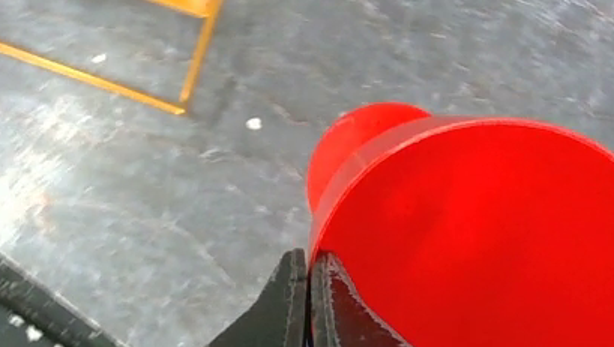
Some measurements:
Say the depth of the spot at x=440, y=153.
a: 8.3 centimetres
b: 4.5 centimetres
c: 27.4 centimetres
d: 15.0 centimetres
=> d
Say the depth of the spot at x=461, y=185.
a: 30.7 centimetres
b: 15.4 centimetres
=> b
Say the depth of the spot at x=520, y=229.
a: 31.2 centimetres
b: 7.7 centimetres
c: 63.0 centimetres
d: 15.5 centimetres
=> d
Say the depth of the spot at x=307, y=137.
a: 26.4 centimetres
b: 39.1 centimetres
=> b
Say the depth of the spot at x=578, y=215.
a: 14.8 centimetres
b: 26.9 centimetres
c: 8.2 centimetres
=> a
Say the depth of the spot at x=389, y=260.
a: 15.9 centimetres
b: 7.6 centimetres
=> a
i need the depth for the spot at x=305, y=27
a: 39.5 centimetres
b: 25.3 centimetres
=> a
